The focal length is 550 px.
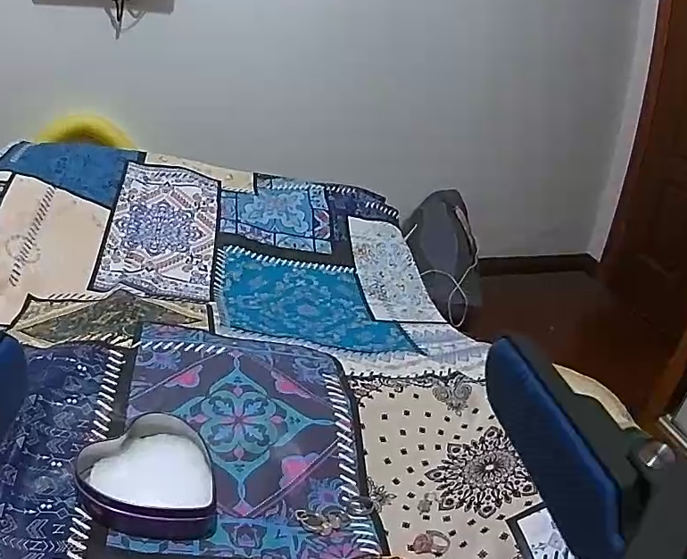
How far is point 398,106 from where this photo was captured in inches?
67.82

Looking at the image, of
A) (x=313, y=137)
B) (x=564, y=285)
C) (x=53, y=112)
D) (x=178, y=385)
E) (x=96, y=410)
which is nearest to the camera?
(x=96, y=410)

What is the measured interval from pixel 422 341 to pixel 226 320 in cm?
26.8

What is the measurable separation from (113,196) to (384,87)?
110.4 cm

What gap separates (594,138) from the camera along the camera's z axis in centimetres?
208.0

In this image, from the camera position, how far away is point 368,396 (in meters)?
0.51

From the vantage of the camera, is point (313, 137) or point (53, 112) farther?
point (313, 137)

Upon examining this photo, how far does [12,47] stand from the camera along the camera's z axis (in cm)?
124.2

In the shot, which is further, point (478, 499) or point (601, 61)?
point (601, 61)

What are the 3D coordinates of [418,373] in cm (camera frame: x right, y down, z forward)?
(8.0, 9.9, 56.5)

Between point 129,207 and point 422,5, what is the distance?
122.6 centimetres

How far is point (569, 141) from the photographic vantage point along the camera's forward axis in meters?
2.04

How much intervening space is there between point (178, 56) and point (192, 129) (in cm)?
22.4

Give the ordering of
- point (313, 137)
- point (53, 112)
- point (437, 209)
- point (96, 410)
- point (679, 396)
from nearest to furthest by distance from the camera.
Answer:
1. point (96, 410)
2. point (679, 396)
3. point (53, 112)
4. point (313, 137)
5. point (437, 209)

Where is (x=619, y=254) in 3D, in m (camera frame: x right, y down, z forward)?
(1.191, -0.061, 2.148)

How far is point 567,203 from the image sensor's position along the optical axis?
7.188 ft

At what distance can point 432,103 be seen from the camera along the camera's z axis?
5.760ft

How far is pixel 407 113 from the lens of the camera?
68.70 inches

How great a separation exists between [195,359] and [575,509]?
450 millimetres

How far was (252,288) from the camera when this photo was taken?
31.05 inches

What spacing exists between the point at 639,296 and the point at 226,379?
6.659ft

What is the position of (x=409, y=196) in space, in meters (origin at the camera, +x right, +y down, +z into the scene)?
(0.233, -0.284, 1.907)

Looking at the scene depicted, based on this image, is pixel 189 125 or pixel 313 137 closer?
pixel 189 125
